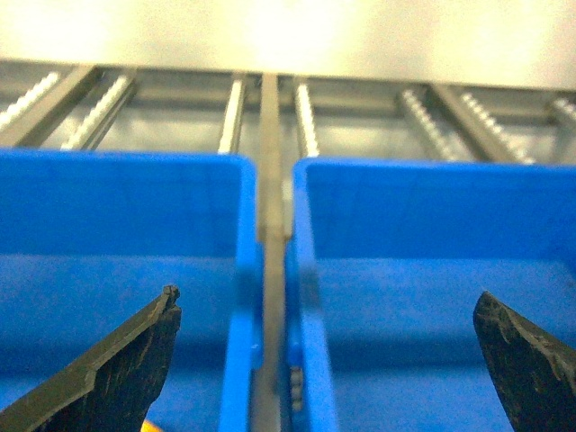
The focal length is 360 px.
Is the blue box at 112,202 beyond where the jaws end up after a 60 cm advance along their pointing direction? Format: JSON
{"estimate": false}
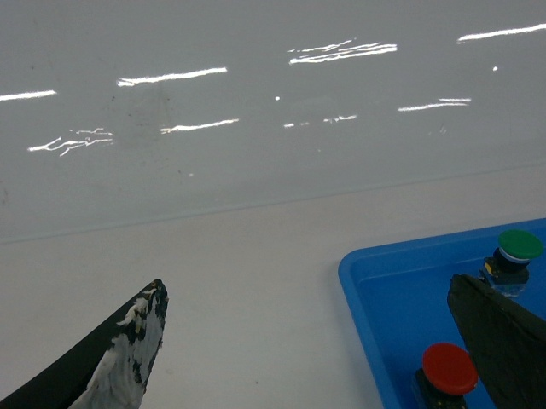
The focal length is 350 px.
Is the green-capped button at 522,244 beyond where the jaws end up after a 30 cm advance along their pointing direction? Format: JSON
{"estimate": false}
